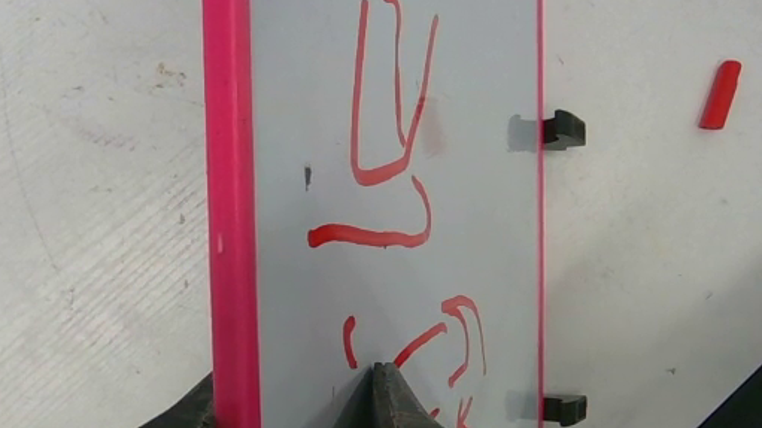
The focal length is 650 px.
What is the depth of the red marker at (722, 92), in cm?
38.1
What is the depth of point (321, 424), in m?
0.123
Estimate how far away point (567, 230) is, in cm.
37.2
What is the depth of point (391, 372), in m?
0.132
